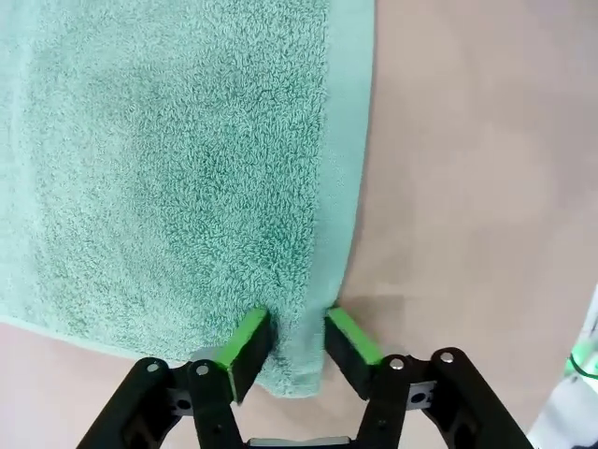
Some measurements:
Given the surface at [463, 390] and the surface at [144, 79], the farther one from the lens is the surface at [144, 79].
Comparing the surface at [459, 342] with the surface at [561, 84], the object at greater depth is the surface at [459, 342].
The real-world distance between the towel at [178, 167] and the surface at [561, 84] is approximately 178 mm.
Measured from the camera, the towel at [178, 167] is 133 mm away.
Measured from the camera, the surface at [389, 367] is 100 mm away.
The surface at [299, 434] is at a depth of 176 mm.
Relative to the camera, the surface at [497, 246] sits at a depth of 137 mm.
